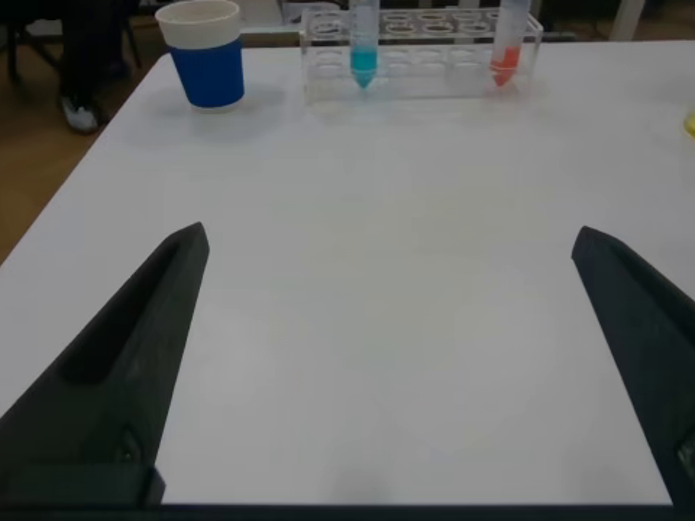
Q: I want to know how far the cup at (201, 52) is from the camera. Measure in metres.
A: That's 0.431 m.
Q: Need the closer of the spot at pixel (414, 248) and the spot at pixel (271, 106) to the camera.
A: It's the spot at pixel (414, 248).
Q: distance camera the spot at pixel (327, 242)
Measure in metres.
A: Maybe 0.334 m.
Q: Can you tell me which is farther away, the spot at pixel (235, 363) or the spot at pixel (36, 84)?
A: That's the spot at pixel (36, 84).
Q: Checking: how far is the spot at pixel (621, 450) from my camera right now (metres)?
A: That's 0.223 m.
Q: Could you estimate how far the spot at pixel (382, 112) is from the camera (metres)?
A: The spot at pixel (382, 112) sits about 0.477 m away.
